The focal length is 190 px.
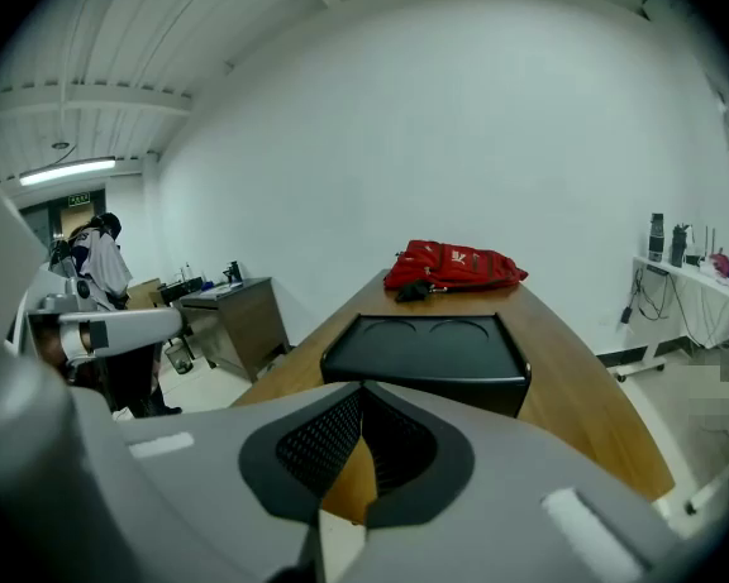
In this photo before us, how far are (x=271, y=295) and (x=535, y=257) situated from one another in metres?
1.718

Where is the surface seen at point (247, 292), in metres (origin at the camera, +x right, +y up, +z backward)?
(-0.814, -0.008, -1.212)

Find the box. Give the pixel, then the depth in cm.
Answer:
(427, 349), 23.4 cm

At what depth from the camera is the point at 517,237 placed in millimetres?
760

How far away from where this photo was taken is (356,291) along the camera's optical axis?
46.30 inches

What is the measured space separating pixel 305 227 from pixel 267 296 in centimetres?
62.4

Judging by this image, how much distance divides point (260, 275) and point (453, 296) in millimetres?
1439

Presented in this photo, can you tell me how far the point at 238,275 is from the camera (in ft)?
4.965

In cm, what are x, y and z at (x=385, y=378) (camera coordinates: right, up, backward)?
(2.3, -9.7, -20.1)

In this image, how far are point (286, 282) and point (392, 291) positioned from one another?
95.5cm

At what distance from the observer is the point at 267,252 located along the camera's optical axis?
133.2cm

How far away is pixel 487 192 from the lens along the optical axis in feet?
2.456

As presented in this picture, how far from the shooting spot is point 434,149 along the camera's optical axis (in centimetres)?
76.6

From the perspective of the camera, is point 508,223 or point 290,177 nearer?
point 508,223

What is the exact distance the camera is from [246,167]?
3.804 ft

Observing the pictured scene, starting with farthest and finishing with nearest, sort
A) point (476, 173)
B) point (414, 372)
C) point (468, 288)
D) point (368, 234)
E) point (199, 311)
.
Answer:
point (199, 311) → point (368, 234) → point (476, 173) → point (468, 288) → point (414, 372)

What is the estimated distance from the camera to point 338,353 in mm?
254

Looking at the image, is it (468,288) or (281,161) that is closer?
(468,288)
